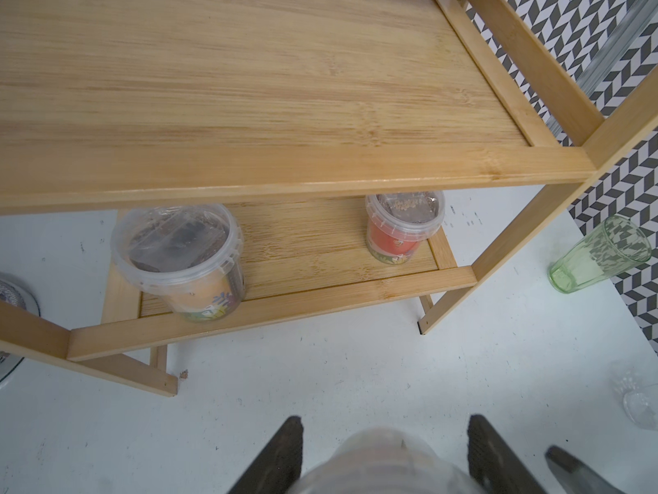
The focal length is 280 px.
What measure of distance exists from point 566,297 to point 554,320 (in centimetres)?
6.6

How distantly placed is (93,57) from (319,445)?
0.375 m

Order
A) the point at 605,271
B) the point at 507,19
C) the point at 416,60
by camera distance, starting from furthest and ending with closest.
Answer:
the point at 605,271
the point at 507,19
the point at 416,60

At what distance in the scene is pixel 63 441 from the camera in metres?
0.335

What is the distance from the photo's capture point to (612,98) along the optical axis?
52.5 centimetres

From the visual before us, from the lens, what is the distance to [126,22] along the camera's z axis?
16.4 centimetres

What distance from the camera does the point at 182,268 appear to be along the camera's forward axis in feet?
0.594

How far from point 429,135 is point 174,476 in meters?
0.408

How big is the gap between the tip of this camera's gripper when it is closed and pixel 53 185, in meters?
0.127

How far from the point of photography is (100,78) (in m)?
0.142

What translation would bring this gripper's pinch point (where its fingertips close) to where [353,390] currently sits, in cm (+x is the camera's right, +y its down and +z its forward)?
(2.0, 13.0, 27.9)

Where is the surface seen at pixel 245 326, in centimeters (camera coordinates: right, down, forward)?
(-6.5, 6.2, 23.4)

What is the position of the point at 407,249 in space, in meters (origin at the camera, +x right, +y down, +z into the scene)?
(0.076, 0.003, 0.252)

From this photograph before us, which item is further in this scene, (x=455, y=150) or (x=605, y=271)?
(x=605, y=271)

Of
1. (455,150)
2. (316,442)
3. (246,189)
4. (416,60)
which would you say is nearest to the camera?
(246,189)

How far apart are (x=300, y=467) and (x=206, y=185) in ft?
0.322

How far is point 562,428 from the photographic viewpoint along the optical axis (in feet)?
1.163

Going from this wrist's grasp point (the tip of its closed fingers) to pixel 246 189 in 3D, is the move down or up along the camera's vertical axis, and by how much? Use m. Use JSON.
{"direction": "up", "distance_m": 0.076}

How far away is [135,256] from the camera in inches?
7.18

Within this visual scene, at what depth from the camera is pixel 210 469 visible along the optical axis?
32.3cm

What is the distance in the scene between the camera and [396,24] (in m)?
0.213

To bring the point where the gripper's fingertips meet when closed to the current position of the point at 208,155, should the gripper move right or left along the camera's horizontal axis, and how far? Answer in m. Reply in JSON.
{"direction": "left", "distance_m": 0.061}

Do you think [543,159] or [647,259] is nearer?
[543,159]

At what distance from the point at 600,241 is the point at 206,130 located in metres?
0.538

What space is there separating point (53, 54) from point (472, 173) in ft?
0.641

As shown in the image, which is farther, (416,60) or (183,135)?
(416,60)

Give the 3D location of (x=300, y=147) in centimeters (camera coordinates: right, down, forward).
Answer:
(-1.1, -4.2, 13.1)
